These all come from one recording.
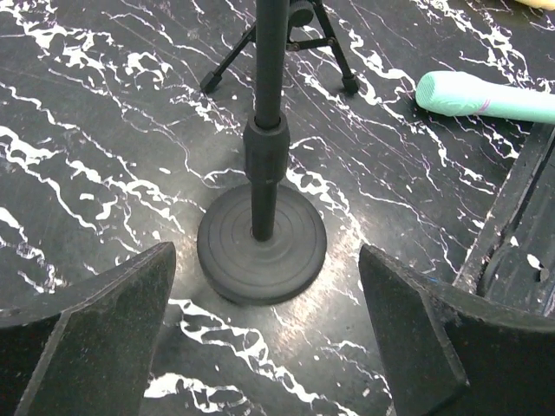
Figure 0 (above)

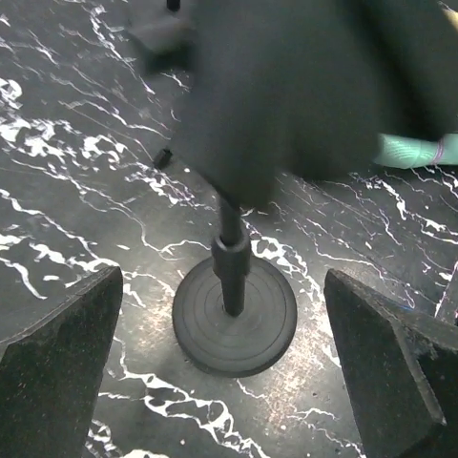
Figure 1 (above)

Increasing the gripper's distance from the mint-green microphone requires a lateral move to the left.
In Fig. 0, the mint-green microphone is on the right.
